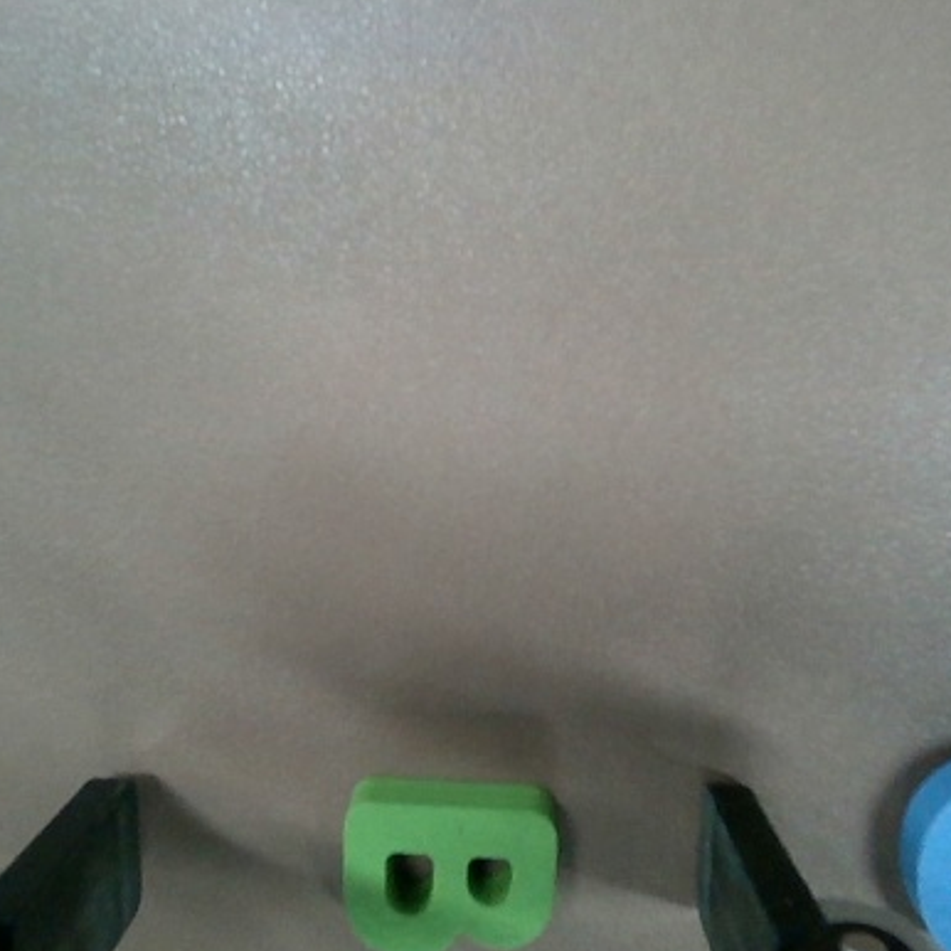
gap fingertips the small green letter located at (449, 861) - 2.8 centimetres
